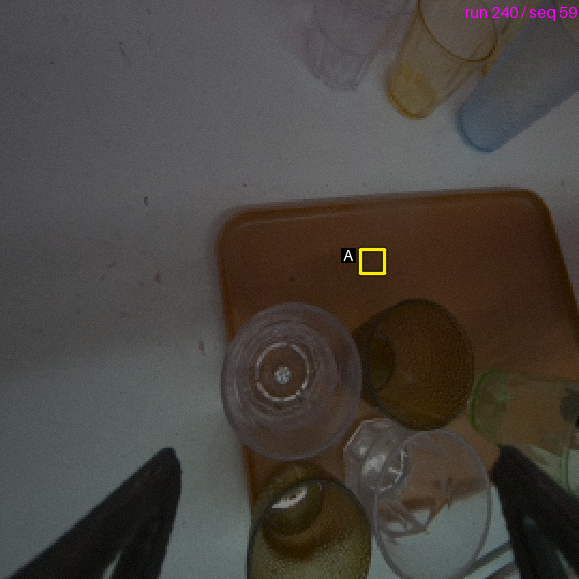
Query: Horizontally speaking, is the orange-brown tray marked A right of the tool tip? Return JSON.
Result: {"result": true}
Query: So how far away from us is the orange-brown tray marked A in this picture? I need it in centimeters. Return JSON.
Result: {"result_cm": 32.0}
